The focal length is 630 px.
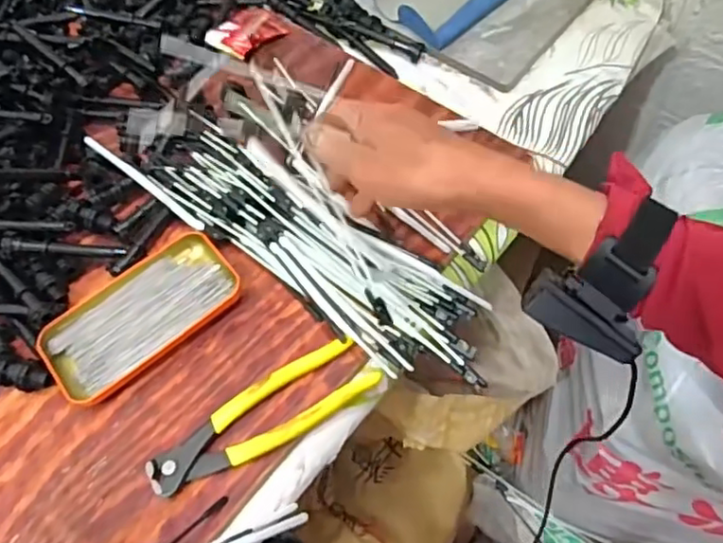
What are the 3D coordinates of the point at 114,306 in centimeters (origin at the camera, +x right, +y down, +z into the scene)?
(-19.3, 2.7, 50.6)

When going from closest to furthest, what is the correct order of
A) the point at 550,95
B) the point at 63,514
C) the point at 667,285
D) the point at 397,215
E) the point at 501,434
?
the point at 667,285
the point at 63,514
the point at 397,215
the point at 550,95
the point at 501,434

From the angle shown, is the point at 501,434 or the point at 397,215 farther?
the point at 501,434

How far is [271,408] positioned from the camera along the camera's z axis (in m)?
0.463

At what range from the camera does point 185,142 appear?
0.562 meters

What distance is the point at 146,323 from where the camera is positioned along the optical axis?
1.633ft

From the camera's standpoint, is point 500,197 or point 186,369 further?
point 186,369

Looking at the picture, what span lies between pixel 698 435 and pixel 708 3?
426 millimetres

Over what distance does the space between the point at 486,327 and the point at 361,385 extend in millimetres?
319

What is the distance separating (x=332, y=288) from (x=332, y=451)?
0.121 m

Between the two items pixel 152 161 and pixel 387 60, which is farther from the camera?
pixel 387 60

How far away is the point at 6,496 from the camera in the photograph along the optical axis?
45.2cm

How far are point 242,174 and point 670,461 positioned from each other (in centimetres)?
46.4

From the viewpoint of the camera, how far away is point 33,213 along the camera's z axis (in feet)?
1.711

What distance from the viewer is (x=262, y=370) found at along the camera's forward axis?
481mm

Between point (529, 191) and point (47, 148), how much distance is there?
1.423 feet

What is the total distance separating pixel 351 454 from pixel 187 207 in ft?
1.621

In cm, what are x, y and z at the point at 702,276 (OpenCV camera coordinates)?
(17.1, 0.2, 30.4)

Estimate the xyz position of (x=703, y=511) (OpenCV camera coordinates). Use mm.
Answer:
(363, 254, 659)

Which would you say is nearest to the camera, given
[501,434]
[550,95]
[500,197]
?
[500,197]

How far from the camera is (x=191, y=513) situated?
1.428ft

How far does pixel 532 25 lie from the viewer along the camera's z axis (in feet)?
2.077

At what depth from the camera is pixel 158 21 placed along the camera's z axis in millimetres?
649
